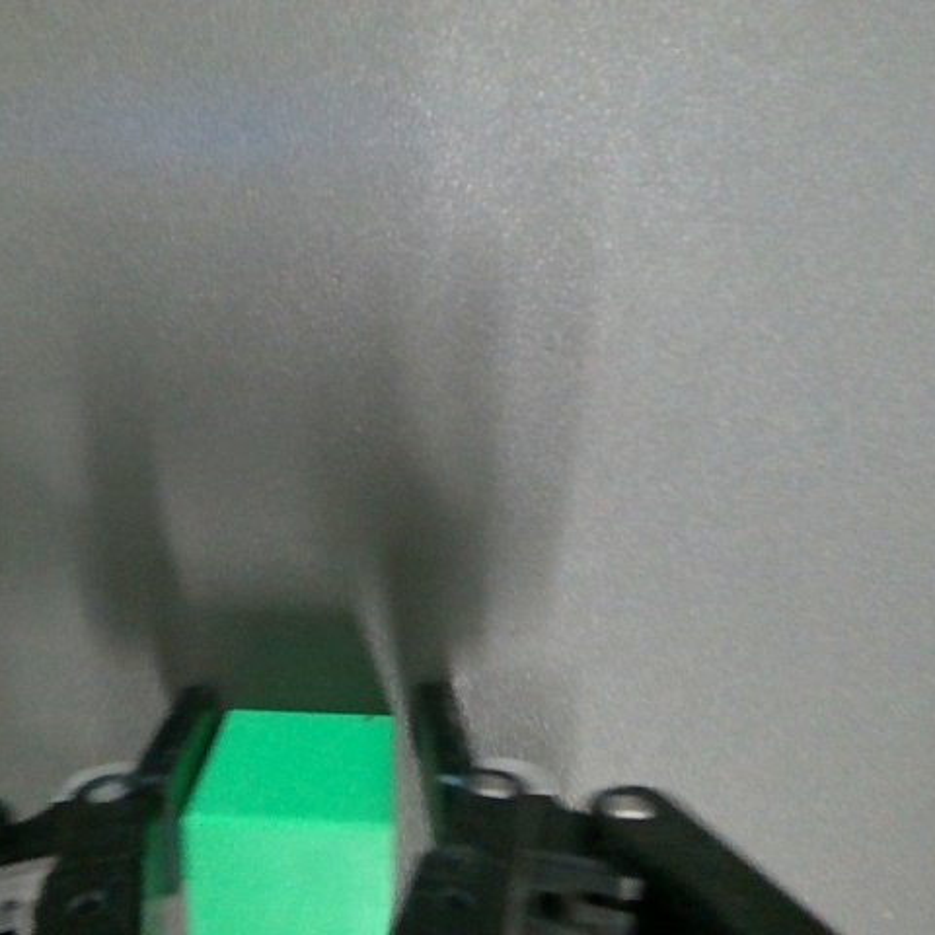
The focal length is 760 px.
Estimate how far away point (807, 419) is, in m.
0.14
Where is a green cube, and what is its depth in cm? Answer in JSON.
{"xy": [287, 826], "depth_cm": 11.9}
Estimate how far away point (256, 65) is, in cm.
12.8
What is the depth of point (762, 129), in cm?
12.7
